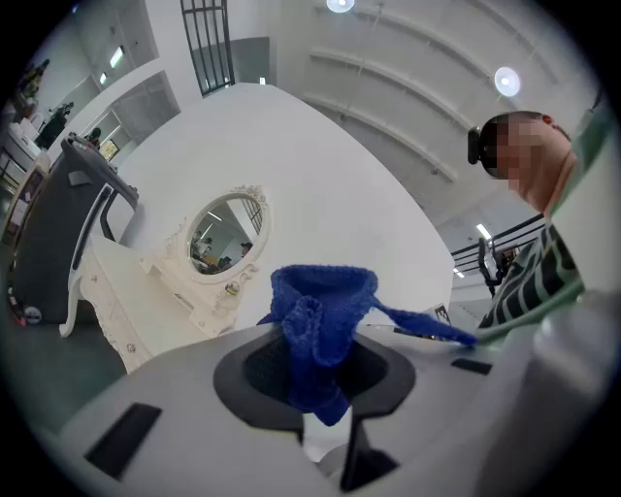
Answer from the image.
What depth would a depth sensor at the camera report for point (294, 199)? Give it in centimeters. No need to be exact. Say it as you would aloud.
One hundred four centimetres.
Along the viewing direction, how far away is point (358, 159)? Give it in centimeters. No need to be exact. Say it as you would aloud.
One hundred thirty-two centimetres.
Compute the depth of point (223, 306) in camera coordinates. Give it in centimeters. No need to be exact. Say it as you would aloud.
Sixty-eight centimetres.
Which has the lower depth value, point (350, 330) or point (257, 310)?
Point (350, 330).
